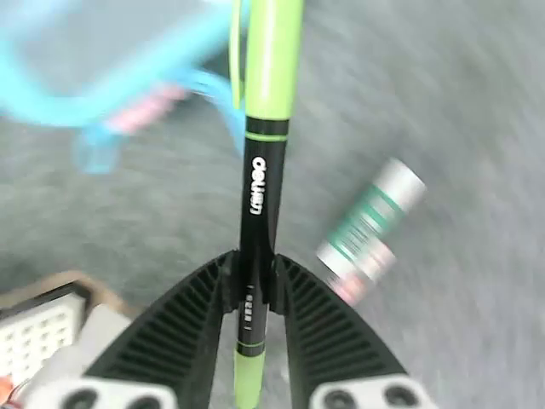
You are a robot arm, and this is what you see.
What's the depth of pixel [394, 19] in this frame? Tell me briefly.

Roughly 237 mm.

Tell me if the glue stick near [371, 229] is nearer to the camera than 480 mm. Write 1 for yes and 0 for no.

1

how far past the pen near [269, 86] is pixel [118, 68], depth-wise
Answer in a sentence.

My estimate is 115 mm.

Between pixel [432, 368] and pixel [439, 141], which is at greater depth? Answer in a sentence.

Pixel [432, 368] is the farther one.

dist the pen near [269, 86] to pixel [418, 262]? Answer in a sentence.

I'd say 216 mm.

Give me the range from the camera to pixel [128, 233]. Answer in a sentence.

That's 240 mm.

i need the depth for pixel [403, 81]
Tell me briefly.

About 245 mm.

From the camera, how far is pixel [418, 262]? Tell me briefly.

Estimated at 278 mm.

